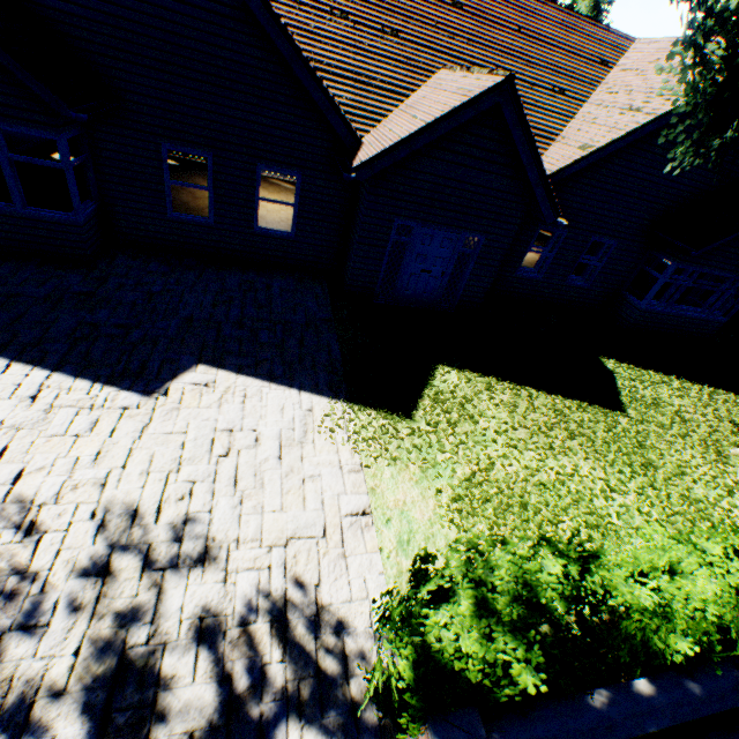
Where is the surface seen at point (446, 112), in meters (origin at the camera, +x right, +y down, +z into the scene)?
(1.49, -4.98, 7.16)

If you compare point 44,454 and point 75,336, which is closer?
point 44,454

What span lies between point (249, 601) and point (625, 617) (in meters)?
3.65

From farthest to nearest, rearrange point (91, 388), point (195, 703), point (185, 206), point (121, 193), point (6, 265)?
point (185, 206), point (121, 193), point (6, 265), point (91, 388), point (195, 703)

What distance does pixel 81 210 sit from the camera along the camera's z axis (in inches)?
305

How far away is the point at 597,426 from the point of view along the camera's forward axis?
26.5 ft

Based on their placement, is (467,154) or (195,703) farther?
(467,154)

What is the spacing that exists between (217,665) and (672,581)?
4.51m

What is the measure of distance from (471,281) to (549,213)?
2455 millimetres

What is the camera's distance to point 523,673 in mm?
2602

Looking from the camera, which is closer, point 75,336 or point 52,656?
point 52,656

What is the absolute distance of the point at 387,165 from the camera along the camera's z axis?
301 inches

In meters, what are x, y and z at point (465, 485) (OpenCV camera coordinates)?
(1.56, 1.88, 5.97)

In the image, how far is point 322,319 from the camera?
8.91 meters

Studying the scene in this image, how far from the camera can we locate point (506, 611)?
283cm

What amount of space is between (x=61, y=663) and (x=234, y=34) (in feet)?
32.7

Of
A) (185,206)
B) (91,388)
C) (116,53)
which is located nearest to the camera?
(91,388)

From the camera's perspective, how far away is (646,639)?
10.4 ft

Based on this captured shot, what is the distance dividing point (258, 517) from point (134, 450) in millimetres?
2001

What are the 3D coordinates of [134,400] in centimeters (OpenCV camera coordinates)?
(-368, 48, 578)

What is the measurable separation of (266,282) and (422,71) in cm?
678

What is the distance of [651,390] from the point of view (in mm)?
10023

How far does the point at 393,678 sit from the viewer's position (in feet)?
9.89
